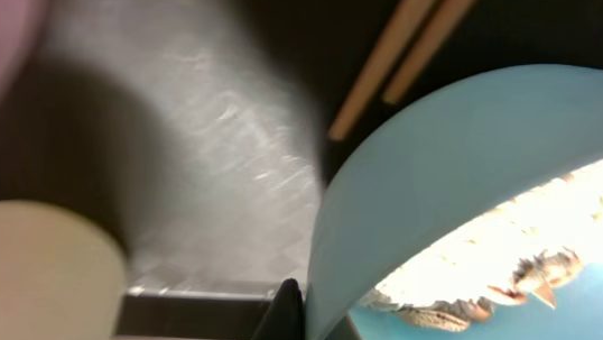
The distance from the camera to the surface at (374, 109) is 9.7 centimetres.
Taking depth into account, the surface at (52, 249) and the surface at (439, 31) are 12.3 centimetres apart.
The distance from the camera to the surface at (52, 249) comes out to 10.8 centimetres.
